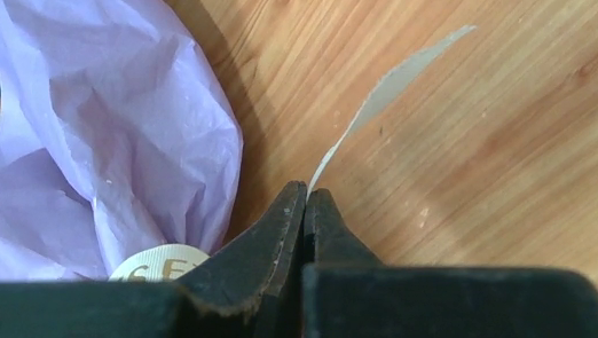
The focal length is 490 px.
The photo places the surface at (6, 213) at a depth of 8.1in.
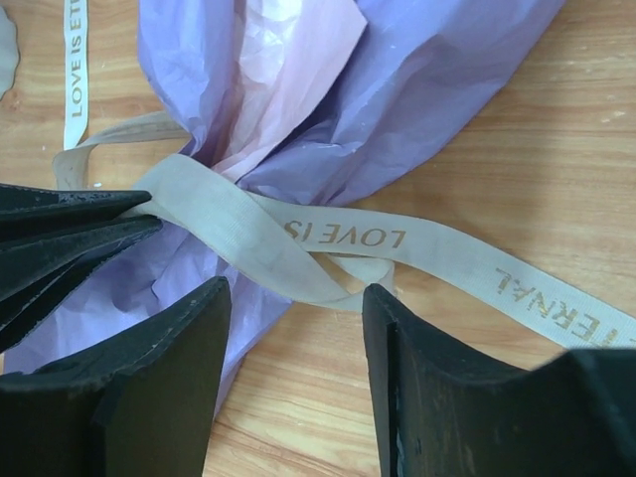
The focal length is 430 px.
The photo places the surface at (196, 338) at a depth of 4.2in.
